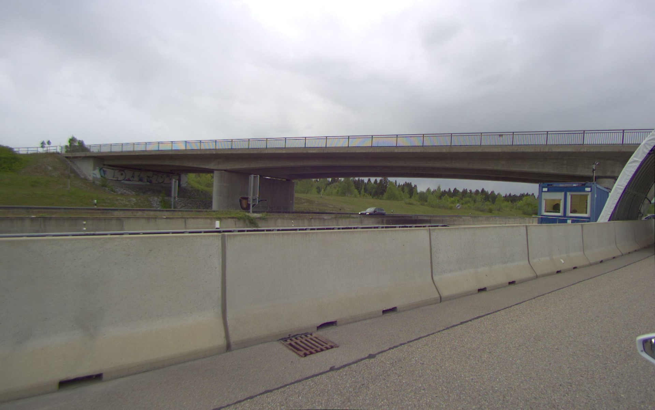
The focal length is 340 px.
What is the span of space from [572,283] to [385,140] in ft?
89.5

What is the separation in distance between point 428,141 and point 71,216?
27465 mm

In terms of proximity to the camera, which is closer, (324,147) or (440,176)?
(324,147)

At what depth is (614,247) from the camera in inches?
462

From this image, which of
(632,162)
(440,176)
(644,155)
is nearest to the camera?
(632,162)

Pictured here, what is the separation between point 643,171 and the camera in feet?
53.5

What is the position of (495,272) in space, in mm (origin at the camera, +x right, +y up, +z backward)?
(3294, -1239, -6701)

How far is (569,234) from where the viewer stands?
924cm

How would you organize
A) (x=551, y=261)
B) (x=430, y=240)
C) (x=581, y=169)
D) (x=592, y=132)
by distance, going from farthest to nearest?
(x=581, y=169) > (x=592, y=132) > (x=551, y=261) > (x=430, y=240)

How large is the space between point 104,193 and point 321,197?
41.2 metres

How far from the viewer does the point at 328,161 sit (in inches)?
1477

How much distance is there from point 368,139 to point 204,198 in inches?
1373

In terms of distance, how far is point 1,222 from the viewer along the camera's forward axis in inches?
604

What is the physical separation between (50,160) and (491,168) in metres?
61.0

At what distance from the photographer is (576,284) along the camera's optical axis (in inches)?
269

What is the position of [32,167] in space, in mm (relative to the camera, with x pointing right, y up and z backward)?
(-42811, 5560, -48263)

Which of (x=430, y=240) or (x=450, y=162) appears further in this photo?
(x=450, y=162)

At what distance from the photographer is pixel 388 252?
16.6 feet

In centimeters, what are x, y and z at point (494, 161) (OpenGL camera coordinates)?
(1523, 411, -3117)

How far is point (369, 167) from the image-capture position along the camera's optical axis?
41.1 metres

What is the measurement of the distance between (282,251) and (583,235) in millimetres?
10008

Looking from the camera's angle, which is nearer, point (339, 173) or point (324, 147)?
point (324, 147)

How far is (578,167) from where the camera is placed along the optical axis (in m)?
28.7
